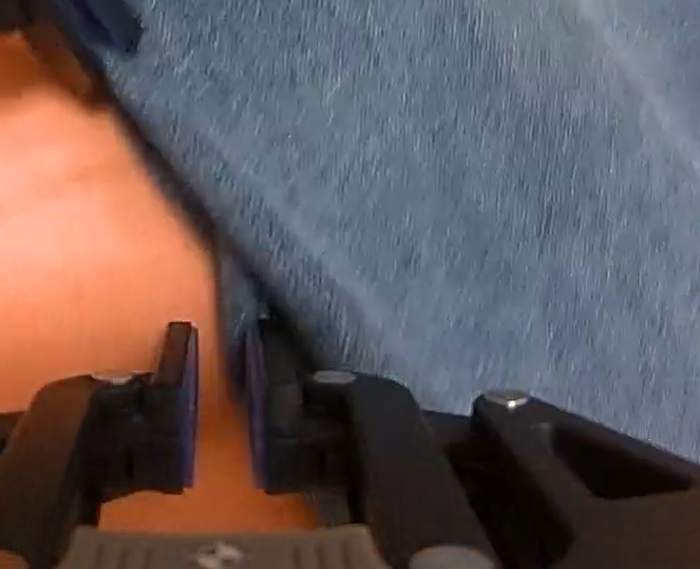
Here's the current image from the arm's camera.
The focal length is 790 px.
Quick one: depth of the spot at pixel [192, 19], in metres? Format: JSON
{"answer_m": 0.173}

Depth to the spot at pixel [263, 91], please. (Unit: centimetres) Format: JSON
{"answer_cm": 17.5}

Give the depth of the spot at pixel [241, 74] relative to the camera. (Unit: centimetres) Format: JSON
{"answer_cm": 17.5}

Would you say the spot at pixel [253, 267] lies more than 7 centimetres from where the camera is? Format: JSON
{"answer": true}

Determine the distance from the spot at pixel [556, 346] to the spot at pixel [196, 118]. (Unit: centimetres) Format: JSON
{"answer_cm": 9.7}

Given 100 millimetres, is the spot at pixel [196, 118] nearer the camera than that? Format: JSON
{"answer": false}

